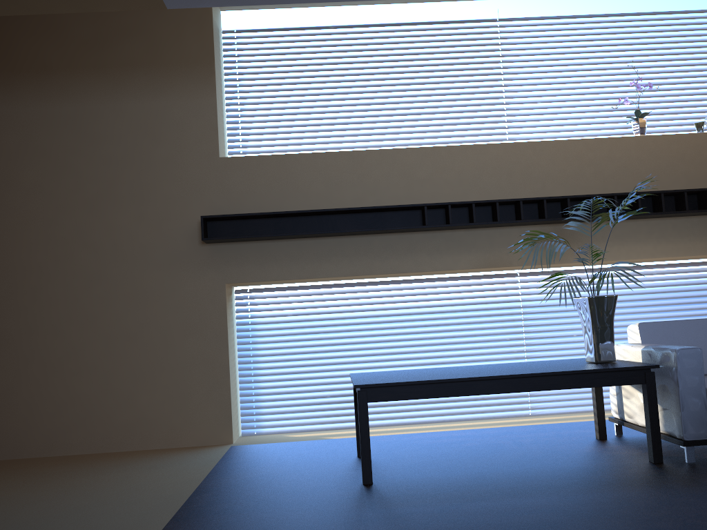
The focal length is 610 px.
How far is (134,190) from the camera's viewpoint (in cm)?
544

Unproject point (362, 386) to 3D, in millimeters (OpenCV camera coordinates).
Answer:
(57, 641, 3711)

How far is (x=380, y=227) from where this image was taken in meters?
5.47

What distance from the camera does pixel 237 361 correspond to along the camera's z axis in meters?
5.84

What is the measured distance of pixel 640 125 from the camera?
5.67 meters

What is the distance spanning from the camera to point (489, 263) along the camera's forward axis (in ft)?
18.1

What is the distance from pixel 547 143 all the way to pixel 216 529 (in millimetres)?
4343

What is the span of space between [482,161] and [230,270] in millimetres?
2479

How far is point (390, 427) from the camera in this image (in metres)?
5.64

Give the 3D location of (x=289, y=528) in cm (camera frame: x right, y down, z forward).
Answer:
(-31, 121, 298)

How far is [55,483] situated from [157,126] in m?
3.07

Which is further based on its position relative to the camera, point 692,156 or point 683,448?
point 692,156

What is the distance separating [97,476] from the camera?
437cm

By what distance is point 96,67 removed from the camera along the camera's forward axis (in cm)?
551

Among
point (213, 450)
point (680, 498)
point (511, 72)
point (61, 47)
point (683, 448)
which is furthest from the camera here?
point (511, 72)

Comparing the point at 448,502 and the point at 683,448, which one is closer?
the point at 448,502

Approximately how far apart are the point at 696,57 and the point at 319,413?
5.12 metres

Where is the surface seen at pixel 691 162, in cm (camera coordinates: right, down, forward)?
(312, -109, 564)

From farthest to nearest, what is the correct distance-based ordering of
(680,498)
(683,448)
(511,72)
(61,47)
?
1. (511,72)
2. (61,47)
3. (683,448)
4. (680,498)

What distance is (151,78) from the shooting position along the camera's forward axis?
5520mm

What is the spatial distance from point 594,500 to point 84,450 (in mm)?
4157

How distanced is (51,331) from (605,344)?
14.7 ft

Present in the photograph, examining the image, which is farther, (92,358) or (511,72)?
(511,72)
